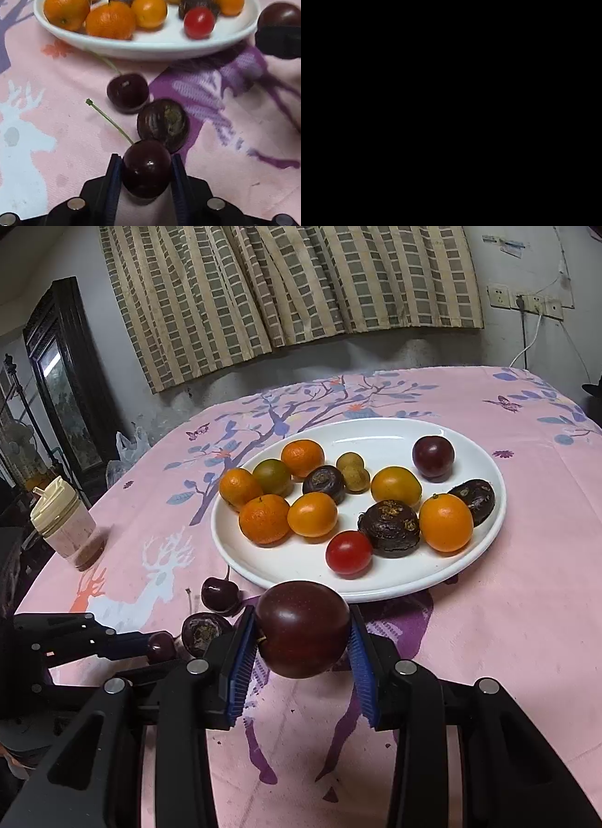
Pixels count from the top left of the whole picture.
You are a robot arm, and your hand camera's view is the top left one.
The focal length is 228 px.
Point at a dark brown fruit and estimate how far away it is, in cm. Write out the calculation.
Pixel: (163, 123)
Edge pixels: (140, 111), (188, 134)
Span in pixels = √((188 - 140)² + (134 - 111)²) = 53 px
Real span ≈ 3.4 cm
Distance from the camera = focal length × real span / span in pixels = 228 × 3.4 / 53 = 14.6 cm
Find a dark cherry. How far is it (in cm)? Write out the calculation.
Pixel: (147, 173)
Edge pixels: (122, 170), (171, 170)
Span in pixels = 171 - 122 = 49 px
Real span ≈ 2.4 cm
Distance from the camera = focal length × real span / span in pixels = 228 × 2.4 / 49 = 11.2 cm
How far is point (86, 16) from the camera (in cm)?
18.8
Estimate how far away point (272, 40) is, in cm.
11.2
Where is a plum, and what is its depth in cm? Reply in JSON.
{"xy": [281, 15], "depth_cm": 11.4}
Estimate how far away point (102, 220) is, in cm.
7.1
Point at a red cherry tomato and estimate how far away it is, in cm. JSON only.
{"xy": [199, 22], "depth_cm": 19.1}
